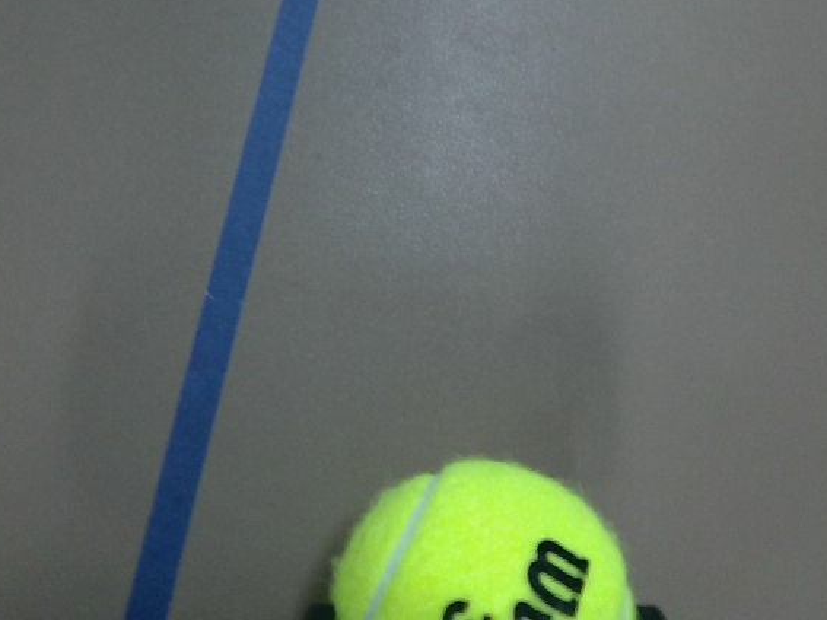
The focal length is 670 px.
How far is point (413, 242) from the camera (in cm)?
19.3
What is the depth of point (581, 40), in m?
0.213
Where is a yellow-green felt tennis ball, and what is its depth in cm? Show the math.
Pixel: (480, 539)
Edges: (350, 539), (614, 539)
Size in pixels = 614 - 350 = 264 px
Physical size ≈ 5.8 cm
Distance from the camera = focal length × physical size / size in pixels = 670 × 5.8 / 264 = 14.7 cm
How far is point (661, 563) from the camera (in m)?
0.190
